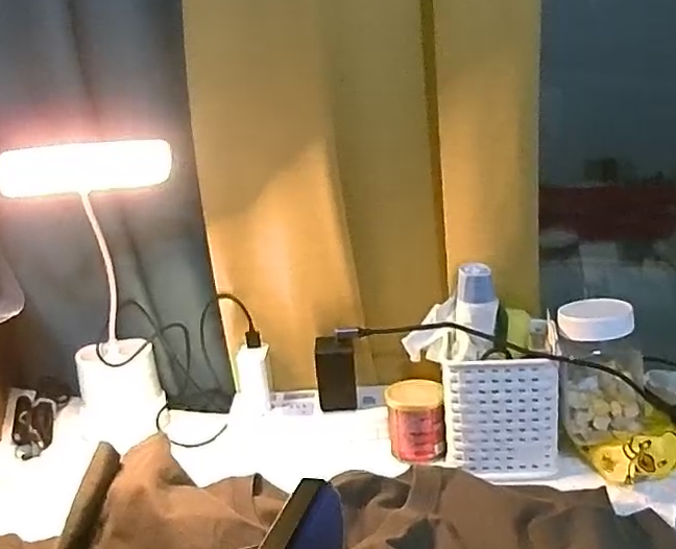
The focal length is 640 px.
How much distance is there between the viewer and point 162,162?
21.06 inches

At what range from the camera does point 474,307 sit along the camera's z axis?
1.773ft

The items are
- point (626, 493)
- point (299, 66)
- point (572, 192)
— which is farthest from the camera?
point (572, 192)

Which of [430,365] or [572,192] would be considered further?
[572,192]

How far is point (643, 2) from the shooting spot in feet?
2.39

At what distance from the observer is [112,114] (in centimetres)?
59.1

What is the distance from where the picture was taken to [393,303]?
0.64 m

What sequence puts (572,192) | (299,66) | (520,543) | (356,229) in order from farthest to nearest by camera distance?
(572,192) > (356,229) > (299,66) > (520,543)

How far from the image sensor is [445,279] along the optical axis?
64.4cm

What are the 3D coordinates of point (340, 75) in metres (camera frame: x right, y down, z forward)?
(-0.004, -0.179, 0.566)

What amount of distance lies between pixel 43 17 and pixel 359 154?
1.148ft

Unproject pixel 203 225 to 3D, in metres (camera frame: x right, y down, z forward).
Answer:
(-0.138, -0.049, 0.647)

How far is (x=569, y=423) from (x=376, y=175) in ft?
0.94

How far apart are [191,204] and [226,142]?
0.08 meters

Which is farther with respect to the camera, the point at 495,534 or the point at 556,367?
the point at 556,367

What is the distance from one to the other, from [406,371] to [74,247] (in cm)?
38.4

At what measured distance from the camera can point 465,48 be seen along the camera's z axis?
497 millimetres

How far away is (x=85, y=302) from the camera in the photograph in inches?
26.99

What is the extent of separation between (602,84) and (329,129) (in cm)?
41.2

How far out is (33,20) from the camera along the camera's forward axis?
1.813 feet

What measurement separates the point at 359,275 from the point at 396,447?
0.554 ft

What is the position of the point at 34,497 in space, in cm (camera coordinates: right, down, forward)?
(-29.8, 19.6, 53.6)
